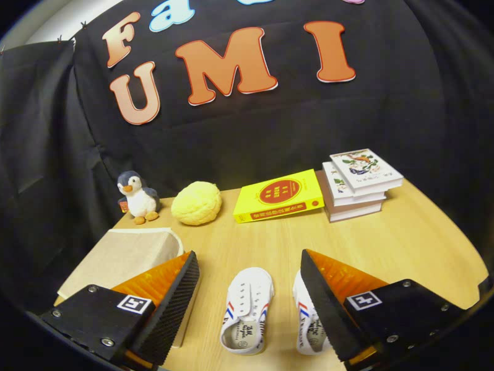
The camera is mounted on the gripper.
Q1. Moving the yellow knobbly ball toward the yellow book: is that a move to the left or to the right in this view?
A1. right

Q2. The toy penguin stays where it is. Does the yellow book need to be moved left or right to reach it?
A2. left

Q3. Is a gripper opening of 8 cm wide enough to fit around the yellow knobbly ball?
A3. Nope.

